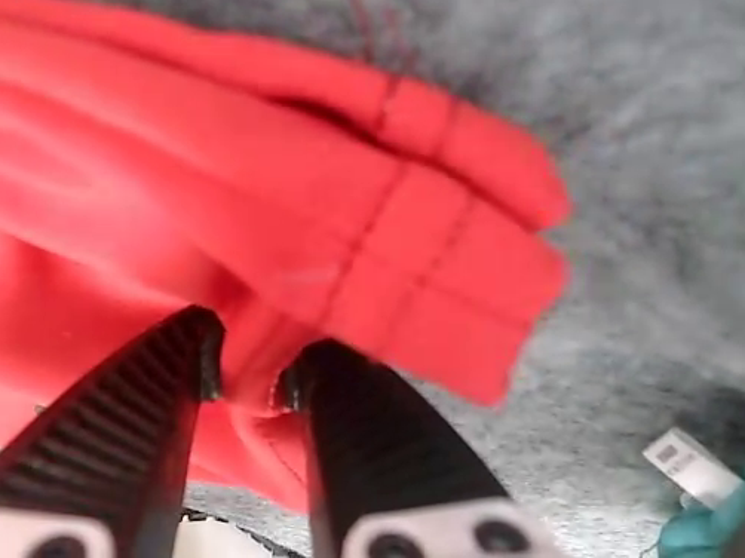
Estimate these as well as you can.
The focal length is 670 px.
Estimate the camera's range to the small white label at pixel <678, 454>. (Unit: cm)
Estimated at 12.0 cm.
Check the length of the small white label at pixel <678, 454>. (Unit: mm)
Approximately 17 mm.
